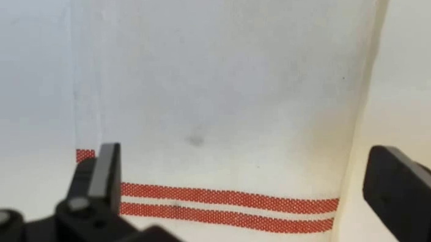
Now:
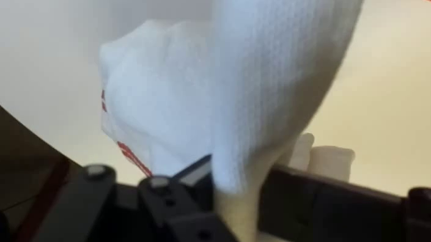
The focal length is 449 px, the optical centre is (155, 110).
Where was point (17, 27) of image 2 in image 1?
hidden
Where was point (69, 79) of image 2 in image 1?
out of view
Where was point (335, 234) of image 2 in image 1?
on the gripper
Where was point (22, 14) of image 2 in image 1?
hidden
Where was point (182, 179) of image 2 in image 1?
on the gripper
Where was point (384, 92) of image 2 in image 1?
out of view
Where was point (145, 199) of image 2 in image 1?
on the gripper
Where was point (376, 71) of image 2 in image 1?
out of view
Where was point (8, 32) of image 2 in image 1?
hidden
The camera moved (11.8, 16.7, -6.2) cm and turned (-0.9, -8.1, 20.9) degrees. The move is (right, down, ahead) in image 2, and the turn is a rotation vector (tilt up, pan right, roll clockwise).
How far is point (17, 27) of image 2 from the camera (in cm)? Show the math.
Match in image 1: hidden, so can't triangulate
Estimated depth ≈ 39.1 cm
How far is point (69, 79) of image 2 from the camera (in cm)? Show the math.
Match in image 1: out of view, so can't triangulate
Estimated depth ≈ 41.6 cm
